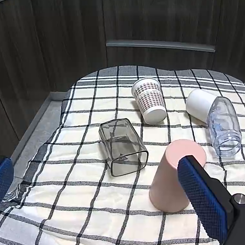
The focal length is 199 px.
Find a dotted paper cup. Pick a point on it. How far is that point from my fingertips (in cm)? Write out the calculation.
Where the fingertips would meet: pixel (95, 152), depth: about 13.1 cm
Dotted paper cup: pixel (149, 100), depth: about 42.4 cm
Ahead = object depth - fingertip depth = 42.4 - 13.1 = 29.3 cm
Right of the fingertips: about 11.8 cm
Down from the fingertips: about -3.5 cm
Total distance = sqrt(ahead^2 + right^2 + down^2) = sqrt(29.3^2 + 11.8^2 + (-3.5)^2) = 31.8 cm
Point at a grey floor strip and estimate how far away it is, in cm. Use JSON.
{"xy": [46, 120], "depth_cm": 121.3}
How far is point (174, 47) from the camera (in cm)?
95.7
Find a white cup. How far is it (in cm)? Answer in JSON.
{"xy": [199, 104], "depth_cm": 40.0}
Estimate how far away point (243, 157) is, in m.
0.320
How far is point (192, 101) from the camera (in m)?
0.414
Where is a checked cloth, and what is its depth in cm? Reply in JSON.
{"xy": [97, 221], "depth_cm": 27.1}
